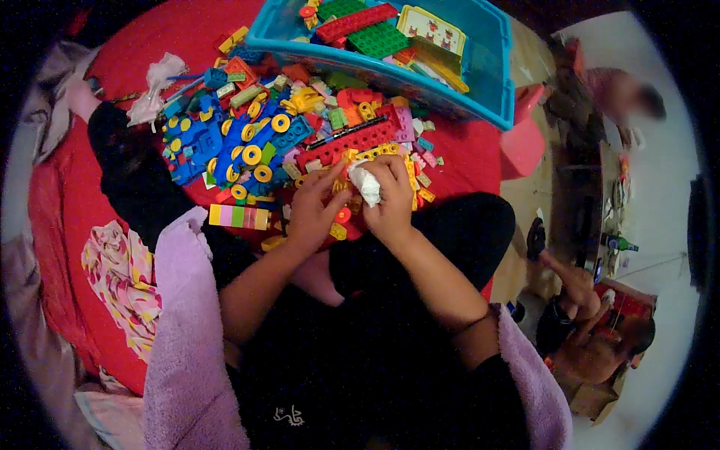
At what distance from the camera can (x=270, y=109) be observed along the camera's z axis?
0.312 metres

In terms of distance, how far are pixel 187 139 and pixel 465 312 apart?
20.54 inches

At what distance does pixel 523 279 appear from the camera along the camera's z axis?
1.413 metres

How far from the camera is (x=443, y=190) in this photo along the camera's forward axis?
0.434 m

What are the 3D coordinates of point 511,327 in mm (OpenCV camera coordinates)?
(219, 129, 249)

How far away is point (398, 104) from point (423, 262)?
264 millimetres

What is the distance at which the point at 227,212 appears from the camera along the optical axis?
0.318 m

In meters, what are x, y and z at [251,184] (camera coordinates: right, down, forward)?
(-0.167, -0.081, 0.345)

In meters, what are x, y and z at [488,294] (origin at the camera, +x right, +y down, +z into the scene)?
(0.350, 0.156, 0.518)

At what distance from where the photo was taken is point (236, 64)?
282 mm

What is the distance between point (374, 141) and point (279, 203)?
186 millimetres

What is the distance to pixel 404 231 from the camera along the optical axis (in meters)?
0.289

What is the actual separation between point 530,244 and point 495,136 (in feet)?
4.367

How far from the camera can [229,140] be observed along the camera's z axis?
29.9cm

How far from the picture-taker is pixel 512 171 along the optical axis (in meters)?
0.742

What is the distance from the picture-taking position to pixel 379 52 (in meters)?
0.301

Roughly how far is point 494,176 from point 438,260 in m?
0.300
